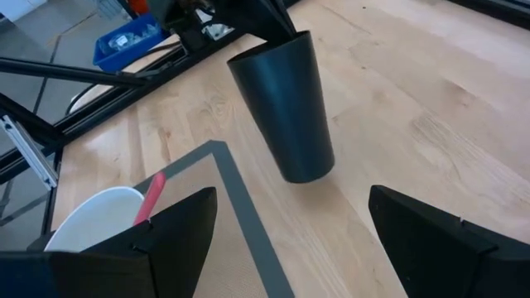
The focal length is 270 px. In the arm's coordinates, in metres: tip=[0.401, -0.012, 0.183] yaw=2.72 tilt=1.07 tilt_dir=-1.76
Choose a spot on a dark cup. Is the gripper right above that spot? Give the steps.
Dark cup: pixel (275, 69)
Spot straight below the gripper: (356, 286)
Error right in the picture ≈ -0.014 m
Error up in the picture ≈ 0.124 m
Picture right, in the arm's axes = (cos(yaw), sin(yaw)) = (cos(2.72), sin(2.72)) = (-0.912, 0.409)
Picture up, in the arm's axes = (-sin(yaw), cos(yaw)) = (-0.409, -0.912)
Move = error right × picture right + error up × picture up = -0.014 × (-0.912, 0.409) + 0.124 × (-0.409, -0.912) = (-0.038, -0.119) m
Goal = tip + move = (0.401, -0.012) + (-0.038, -0.119) = (0.363, -0.131) m
Length of the move = √((-0.038)² + (-0.119)²) = 0.125 m
Lined up (within 0.02 m)? 0.125 ≥ 0.02, so no
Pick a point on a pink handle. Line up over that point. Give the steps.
Pink handle: pixel (159, 178)
Spot straight below the gripper: (356, 286)
Error right in the picture ≈ -0.148 m
Error up in the picture ≈ 0.081 m
Picture right, in the arm's axes = (cos(yaw), sin(yaw)) = (cos(2.72), sin(2.72)) = (-0.912, 0.409)
Picture up, in the arm's axes = (-sin(yaw), cos(yaw)) = (-0.409, -0.912)
Move = error right × picture right + error up × picture up = -0.148 × (-0.912, 0.409) + 0.081 × (-0.409, -0.912) = (0.102, -0.134) m
Goal = tip + move = (0.401, -0.012) + (0.102, -0.134) = (0.503, -0.146) m
Length of the move = √(0.102² + (-0.134)²) = 0.168 m
Already lined up (within 0.02 m)? 0.168 ≥ 0.02, so no
